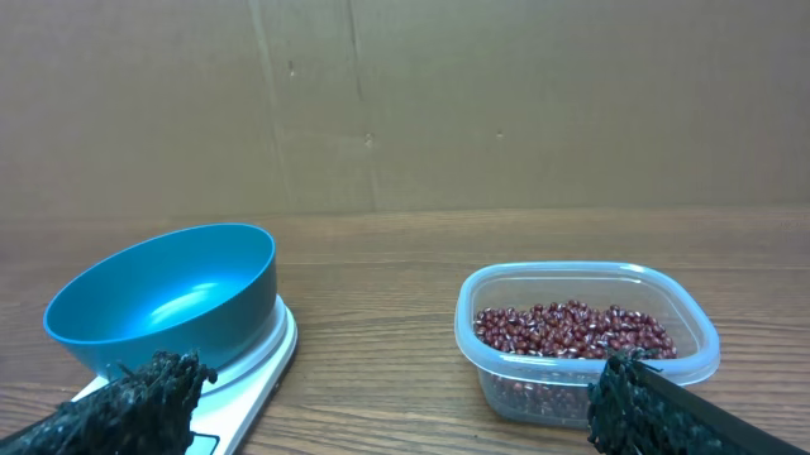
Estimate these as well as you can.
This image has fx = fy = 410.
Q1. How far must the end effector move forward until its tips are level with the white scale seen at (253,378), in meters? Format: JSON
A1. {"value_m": 0.170}

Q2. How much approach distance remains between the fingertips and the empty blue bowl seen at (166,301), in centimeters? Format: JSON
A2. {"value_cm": 25.1}

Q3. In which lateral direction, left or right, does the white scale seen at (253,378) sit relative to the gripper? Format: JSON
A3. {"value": "left"}

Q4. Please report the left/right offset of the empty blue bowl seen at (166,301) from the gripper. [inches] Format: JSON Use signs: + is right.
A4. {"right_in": -8.9}

